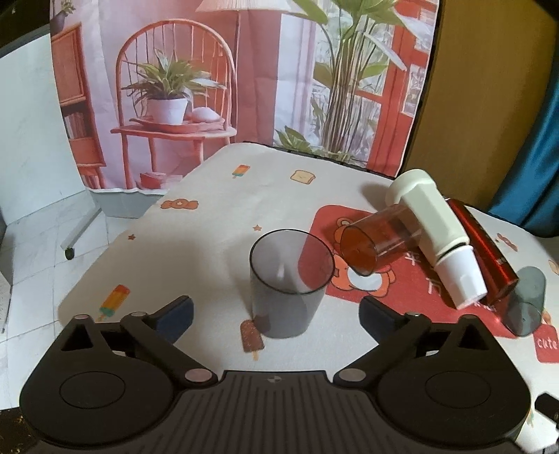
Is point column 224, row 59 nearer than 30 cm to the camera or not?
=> nope
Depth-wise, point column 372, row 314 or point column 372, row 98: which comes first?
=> Pretty sure it's point column 372, row 314.
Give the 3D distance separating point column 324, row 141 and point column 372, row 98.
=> It comes to 18.7 cm.
